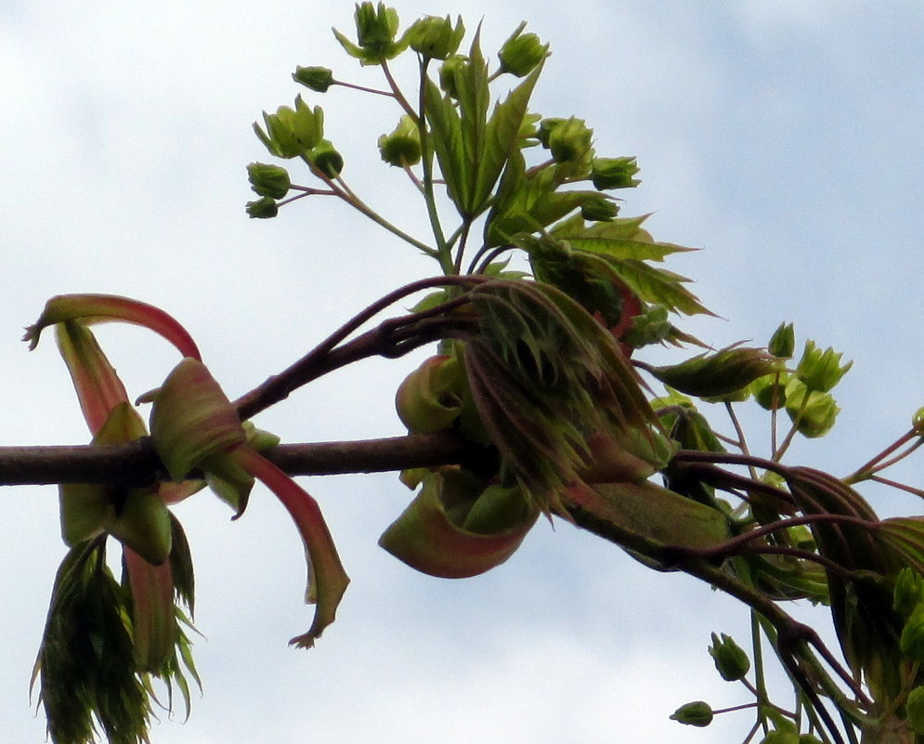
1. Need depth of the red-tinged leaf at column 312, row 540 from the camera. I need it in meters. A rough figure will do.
0.20 meters
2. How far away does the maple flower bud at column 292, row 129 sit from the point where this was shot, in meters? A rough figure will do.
0.26 meters
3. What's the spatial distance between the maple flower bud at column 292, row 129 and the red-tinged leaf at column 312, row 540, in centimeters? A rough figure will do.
9 centimeters
